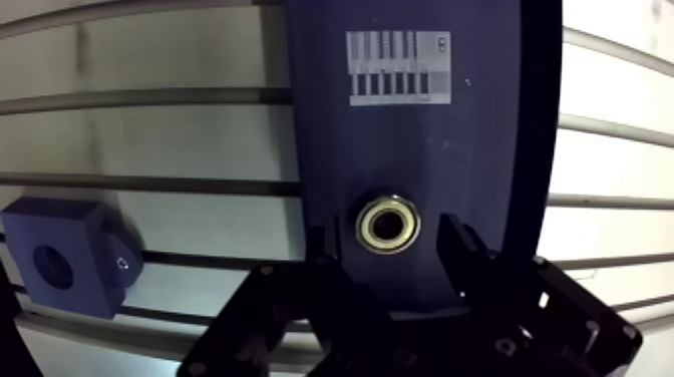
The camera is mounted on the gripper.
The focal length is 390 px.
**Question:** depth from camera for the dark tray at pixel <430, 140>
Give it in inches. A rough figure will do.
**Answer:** 7 inches from the camera.

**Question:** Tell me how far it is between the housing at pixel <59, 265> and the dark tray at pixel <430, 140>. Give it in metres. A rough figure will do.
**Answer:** Roughly 0.24 metres in a straight line.

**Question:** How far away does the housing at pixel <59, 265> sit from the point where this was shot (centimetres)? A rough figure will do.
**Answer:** Around 21 centimetres.

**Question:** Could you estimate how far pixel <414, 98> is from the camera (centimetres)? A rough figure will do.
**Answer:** It's roughly 18 centimetres from the lens.

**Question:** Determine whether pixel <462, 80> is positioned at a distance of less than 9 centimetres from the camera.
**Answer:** No

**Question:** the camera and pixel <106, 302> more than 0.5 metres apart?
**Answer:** No

